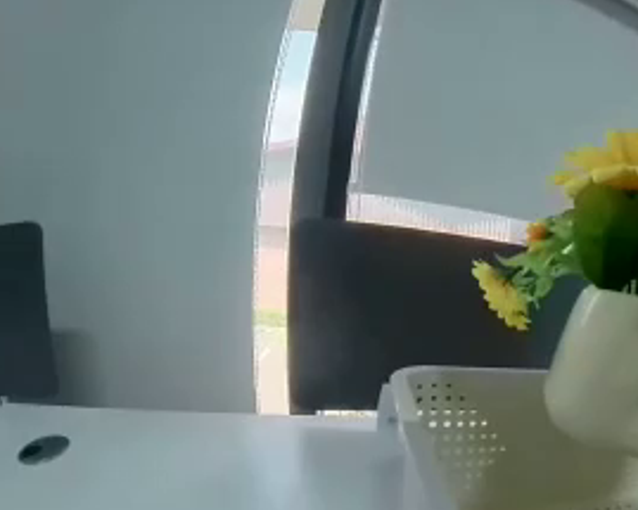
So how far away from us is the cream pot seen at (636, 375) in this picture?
around 9.1 cm
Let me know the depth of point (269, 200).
around 68.2 cm
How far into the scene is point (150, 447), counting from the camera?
around 39.3 cm
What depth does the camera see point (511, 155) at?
around 66.5 cm
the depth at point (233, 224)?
around 64.0 cm
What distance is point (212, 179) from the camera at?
around 64.3 cm
